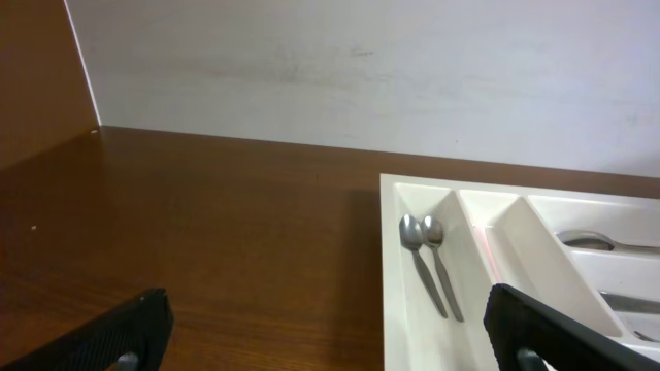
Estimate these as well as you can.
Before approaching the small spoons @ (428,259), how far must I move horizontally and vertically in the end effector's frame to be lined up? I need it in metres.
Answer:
right: 0.107 m, down: 0.163 m
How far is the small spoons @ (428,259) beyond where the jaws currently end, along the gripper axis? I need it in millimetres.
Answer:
225 mm
